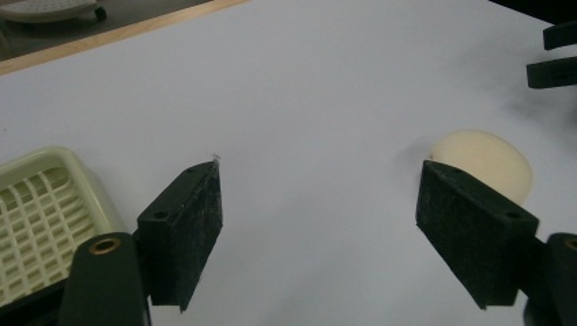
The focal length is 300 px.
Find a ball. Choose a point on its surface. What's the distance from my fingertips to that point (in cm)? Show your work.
Where the fingertips would meet: at (313, 182), depth ≈ 11.4 cm
Ball: at (486, 163), depth ≈ 20.2 cm
Forward = object depth − fingertip depth = 20.2 − 11.4 = 8.8 cm
Right of the fingertips ≈ 12.6 cm
Down from the fingertips ≈ -0.7 cm
Straight-line distance = √(forward² + right² + down²) = √(8.8² + 12.6² + (-0.7)²) = 15.4 cm
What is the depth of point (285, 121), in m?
0.27
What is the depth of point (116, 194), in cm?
21.7
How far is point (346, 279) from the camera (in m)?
0.18
